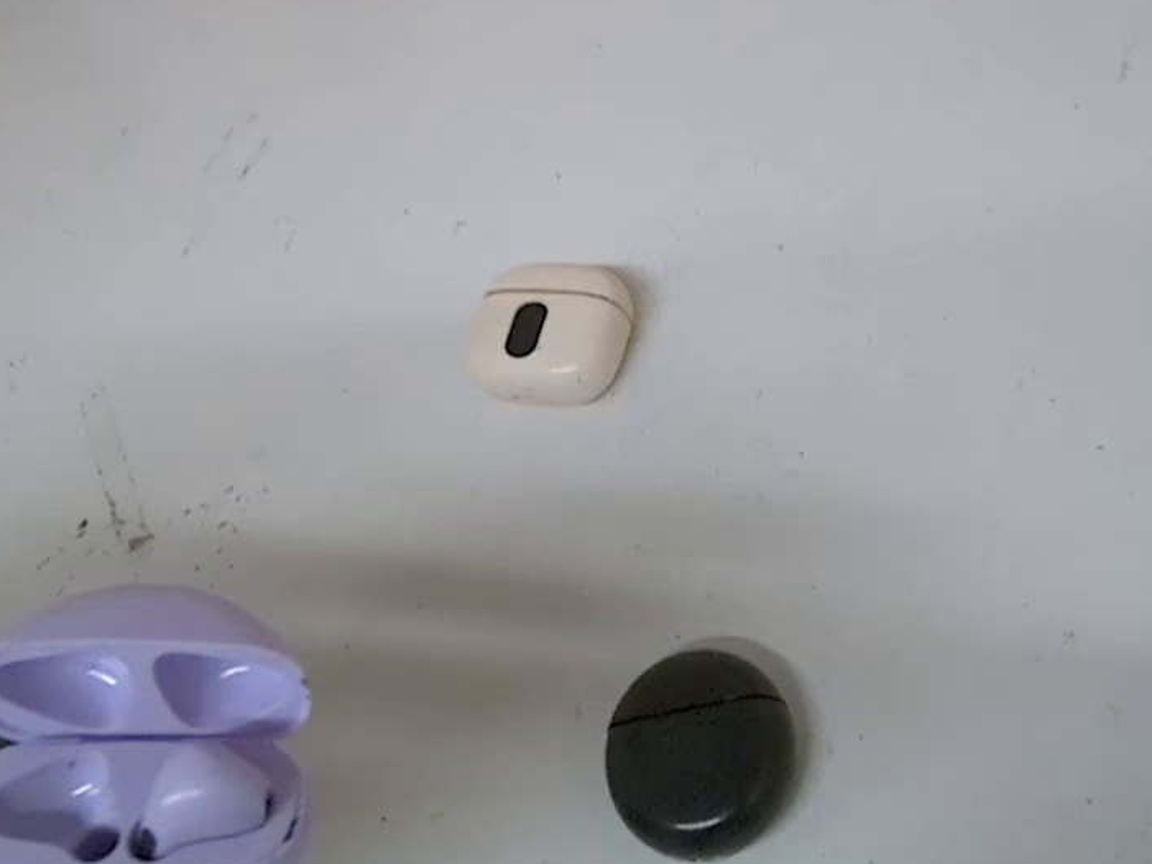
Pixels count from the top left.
**Pulling the lavender charging case located at (132, 820) toward the side edge of the photo it's farthest from: right or left? Return JSON.**
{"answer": "right"}

**Suppose a toy car drives from the lavender charging case located at (132, 820) straight to the photo's left side. Does it have to cross the middle of the photo? Return JSON.**
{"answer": "no"}

